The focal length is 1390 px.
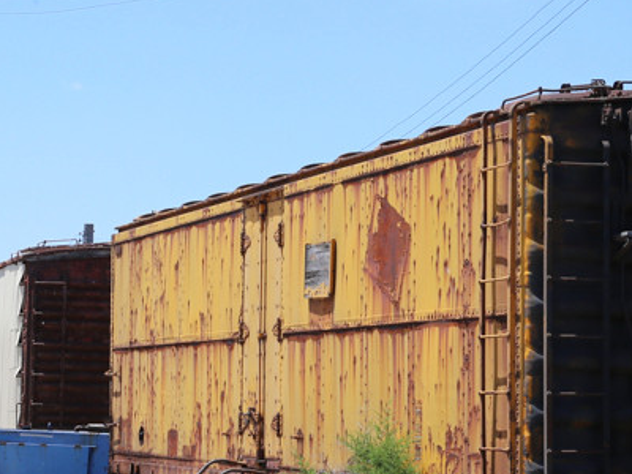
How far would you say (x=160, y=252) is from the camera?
58.2ft

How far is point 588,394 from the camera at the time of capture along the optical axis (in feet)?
31.2

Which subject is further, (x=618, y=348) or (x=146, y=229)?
(x=146, y=229)

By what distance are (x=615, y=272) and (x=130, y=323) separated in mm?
10292

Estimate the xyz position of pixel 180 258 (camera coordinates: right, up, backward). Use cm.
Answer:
(-162, -27, -1698)

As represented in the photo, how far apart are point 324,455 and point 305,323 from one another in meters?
1.35

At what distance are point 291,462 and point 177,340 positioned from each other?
383cm

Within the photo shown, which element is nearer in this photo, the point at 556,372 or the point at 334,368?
the point at 556,372

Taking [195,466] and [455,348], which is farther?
[195,466]

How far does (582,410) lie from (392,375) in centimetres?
237

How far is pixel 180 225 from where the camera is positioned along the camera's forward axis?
17.0 metres

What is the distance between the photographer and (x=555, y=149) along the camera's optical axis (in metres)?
9.73

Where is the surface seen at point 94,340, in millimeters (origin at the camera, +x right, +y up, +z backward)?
(-3641, -1717, -23258)

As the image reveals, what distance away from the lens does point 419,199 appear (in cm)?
1132

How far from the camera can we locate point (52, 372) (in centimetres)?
2283

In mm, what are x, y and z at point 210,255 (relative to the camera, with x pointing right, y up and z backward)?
(-1181, -213, -15942)

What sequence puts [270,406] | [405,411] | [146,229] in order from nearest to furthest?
1. [405,411]
2. [270,406]
3. [146,229]

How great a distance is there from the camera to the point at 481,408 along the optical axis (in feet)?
33.0

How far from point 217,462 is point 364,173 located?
390 centimetres

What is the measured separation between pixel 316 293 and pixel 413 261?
1944 mm

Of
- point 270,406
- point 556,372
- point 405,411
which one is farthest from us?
point 270,406

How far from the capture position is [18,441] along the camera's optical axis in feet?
71.6

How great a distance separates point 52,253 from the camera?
75.7ft
